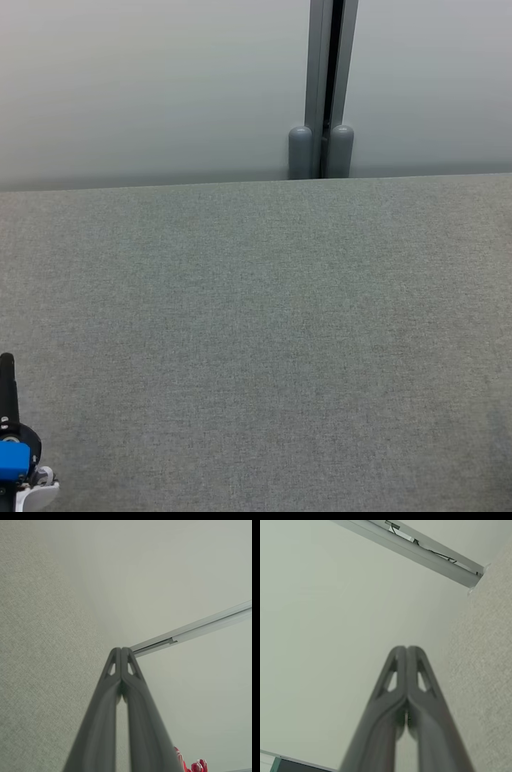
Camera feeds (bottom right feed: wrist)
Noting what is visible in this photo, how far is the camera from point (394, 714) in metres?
0.073

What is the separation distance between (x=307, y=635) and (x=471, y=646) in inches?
23.91

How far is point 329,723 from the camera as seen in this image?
1.084 metres

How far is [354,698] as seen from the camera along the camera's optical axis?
39.02 inches

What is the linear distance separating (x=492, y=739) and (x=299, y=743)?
108.2cm

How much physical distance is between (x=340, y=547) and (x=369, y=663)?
0.361 metres

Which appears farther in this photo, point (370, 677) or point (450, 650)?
point (370, 677)

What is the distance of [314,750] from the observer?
119.4cm

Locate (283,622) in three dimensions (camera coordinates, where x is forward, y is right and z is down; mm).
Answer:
(819, -286, -67)

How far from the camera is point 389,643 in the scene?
2.734 ft

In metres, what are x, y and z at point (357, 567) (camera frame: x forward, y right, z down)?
(0.704, -0.070, -0.194)

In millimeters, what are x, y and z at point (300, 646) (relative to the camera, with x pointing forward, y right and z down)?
(868, -250, -1)

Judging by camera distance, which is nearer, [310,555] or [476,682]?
[476,682]

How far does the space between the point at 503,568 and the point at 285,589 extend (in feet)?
1.903

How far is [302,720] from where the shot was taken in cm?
108.0

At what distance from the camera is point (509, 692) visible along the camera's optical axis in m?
0.232

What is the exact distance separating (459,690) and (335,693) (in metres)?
0.724

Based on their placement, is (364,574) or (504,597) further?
(364,574)

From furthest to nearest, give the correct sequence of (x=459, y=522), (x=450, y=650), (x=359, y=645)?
(x=359, y=645) → (x=459, y=522) → (x=450, y=650)

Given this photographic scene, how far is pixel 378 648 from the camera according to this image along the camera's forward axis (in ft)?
2.798

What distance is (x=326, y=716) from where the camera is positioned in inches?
41.54

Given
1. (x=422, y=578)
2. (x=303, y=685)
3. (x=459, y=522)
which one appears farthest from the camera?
(x=303, y=685)

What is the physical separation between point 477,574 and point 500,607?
42.8cm
